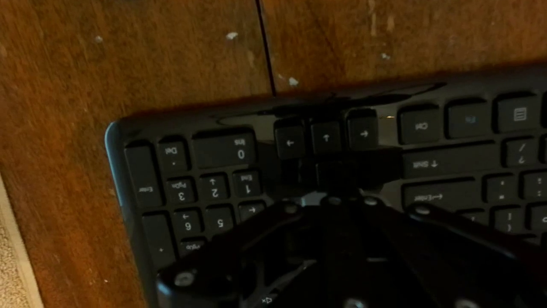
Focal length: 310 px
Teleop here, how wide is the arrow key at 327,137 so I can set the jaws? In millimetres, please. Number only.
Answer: 15
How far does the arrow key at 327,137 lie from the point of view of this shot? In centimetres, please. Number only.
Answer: 16.4
